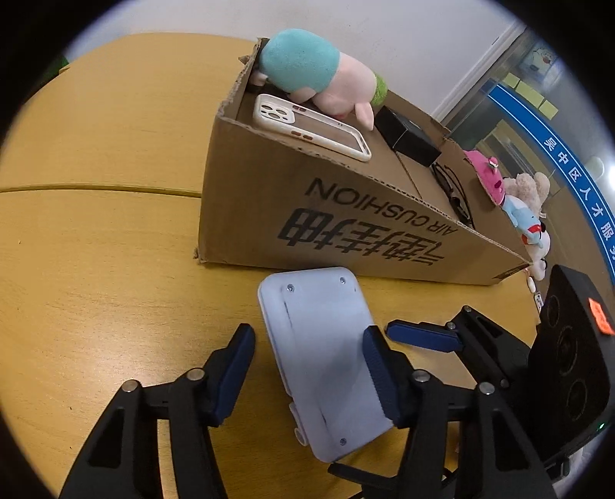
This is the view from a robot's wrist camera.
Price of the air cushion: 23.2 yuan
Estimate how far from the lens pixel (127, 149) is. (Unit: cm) 14.1 cm
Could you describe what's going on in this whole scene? Black gripper fingers reach over a yellowish wooden table toward a flat, pale plastic object with rounded corners. Behind it is a cardboard box with upside-down printing, holding a plush toy, a phone or phone case, a small black box and a pair of glasses. More plush toys sit to the right, near a blue sign with white Chinese characters.
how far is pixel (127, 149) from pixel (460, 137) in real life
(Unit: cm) 125.1 cm
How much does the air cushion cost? 23.2 yuan
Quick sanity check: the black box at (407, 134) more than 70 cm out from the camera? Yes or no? No
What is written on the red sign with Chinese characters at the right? The sign with Chinese characters is blue, not red, and it seems to read 吴中区人才服, with the rest cut off.
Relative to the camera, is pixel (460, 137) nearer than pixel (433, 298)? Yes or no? No
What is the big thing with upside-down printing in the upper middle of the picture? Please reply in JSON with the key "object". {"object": "cardboard box"}
